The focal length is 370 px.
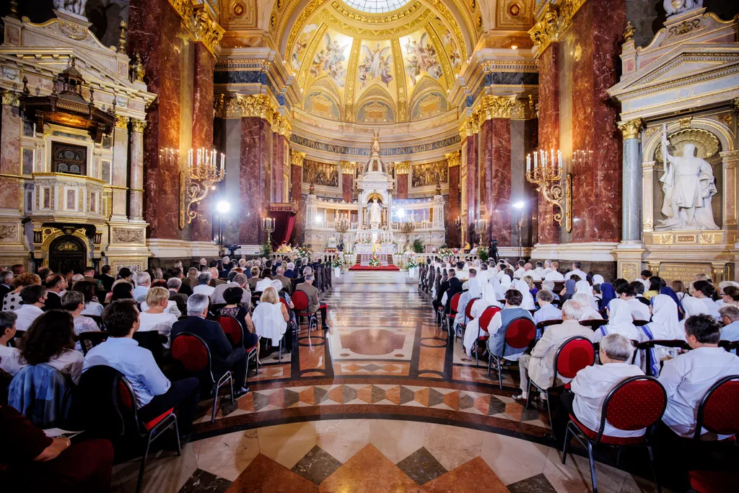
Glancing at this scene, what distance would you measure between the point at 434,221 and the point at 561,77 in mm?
13838

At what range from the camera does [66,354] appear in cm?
269

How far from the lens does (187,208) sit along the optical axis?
40.2 ft

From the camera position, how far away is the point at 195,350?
3.67 meters

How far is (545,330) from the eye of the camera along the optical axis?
13.2 feet

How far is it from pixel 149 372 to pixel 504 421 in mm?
3420

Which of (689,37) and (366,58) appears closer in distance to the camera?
(689,37)

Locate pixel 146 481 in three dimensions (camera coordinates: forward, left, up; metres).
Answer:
(2.91, 1.74, -1.83)

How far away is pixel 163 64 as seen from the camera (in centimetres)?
1094

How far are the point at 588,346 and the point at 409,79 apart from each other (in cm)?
2792

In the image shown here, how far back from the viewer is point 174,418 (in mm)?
3125

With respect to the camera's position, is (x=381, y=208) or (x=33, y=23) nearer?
(x=33, y=23)

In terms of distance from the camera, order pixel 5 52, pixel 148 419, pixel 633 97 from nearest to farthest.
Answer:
pixel 148 419 < pixel 5 52 < pixel 633 97

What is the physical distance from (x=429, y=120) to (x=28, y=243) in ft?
80.7

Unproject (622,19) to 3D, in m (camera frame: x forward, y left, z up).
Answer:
(9.95, -6.77, 6.08)

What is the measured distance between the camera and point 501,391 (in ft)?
15.6

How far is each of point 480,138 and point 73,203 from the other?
54.0 ft

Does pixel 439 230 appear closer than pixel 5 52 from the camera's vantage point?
No

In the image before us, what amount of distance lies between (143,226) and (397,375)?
8277 millimetres

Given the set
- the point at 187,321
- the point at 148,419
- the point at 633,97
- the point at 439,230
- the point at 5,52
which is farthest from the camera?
the point at 439,230

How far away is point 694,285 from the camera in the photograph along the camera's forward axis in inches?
198

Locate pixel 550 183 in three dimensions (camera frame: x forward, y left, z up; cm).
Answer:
(1237, -601, 209)

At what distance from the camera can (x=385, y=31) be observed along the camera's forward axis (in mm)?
26062
